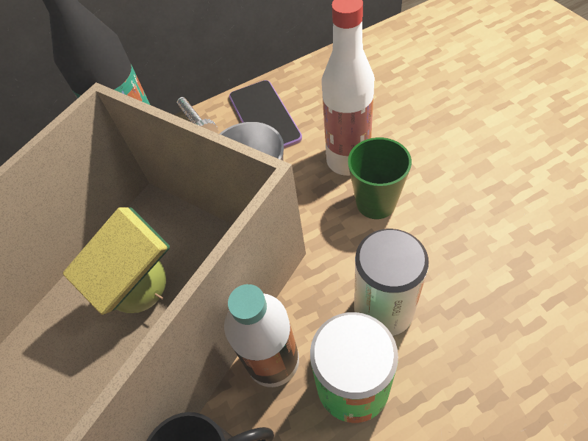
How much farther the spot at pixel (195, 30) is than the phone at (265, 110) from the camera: 25.5 cm.
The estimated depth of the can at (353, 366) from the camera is 39.1 cm.
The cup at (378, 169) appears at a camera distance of 59.4 cm.
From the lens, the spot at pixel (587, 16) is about 213.1 cm away.
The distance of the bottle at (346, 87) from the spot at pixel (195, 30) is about 57.1 cm.
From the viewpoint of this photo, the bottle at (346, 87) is 51.7 cm away.
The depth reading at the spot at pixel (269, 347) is 40.4 cm.
